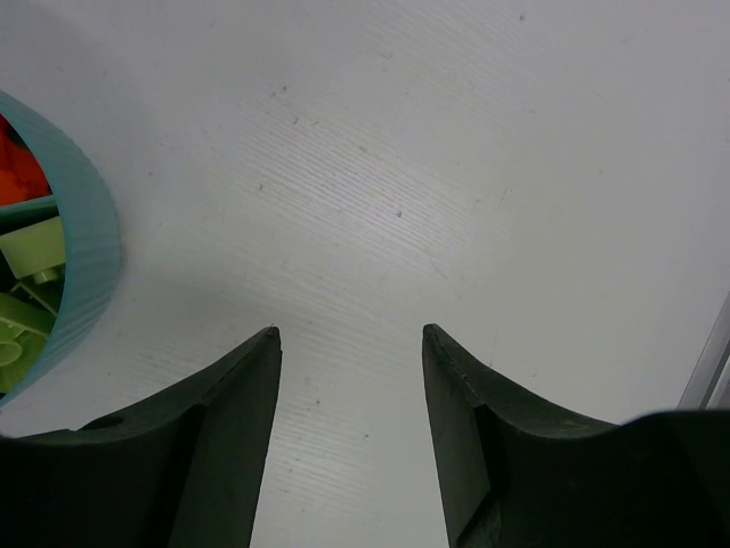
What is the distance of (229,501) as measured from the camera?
0.09 meters

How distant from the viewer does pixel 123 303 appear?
25.4 centimetres

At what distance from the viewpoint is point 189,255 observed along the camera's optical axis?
0.26m

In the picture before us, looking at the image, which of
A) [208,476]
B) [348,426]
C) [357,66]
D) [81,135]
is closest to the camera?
[208,476]

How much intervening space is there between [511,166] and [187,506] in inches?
11.31

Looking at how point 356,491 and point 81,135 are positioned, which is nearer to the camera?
point 81,135

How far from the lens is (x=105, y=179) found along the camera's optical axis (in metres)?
0.24

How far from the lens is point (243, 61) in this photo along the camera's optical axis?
25.5 cm

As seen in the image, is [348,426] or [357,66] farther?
[348,426]

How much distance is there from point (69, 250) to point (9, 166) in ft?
0.23

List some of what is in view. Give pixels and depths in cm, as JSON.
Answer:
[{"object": "dish wall", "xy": [84, 251], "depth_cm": 17.3}]

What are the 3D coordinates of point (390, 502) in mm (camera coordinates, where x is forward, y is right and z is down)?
(310, 16, 156)

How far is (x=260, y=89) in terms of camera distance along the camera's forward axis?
259 millimetres

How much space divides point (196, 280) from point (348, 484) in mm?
167

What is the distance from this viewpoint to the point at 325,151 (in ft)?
0.89

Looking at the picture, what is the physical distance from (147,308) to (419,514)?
229 mm

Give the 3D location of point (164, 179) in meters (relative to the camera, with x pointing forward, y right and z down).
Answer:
(0.252, -0.114, -0.055)

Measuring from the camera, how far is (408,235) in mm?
291
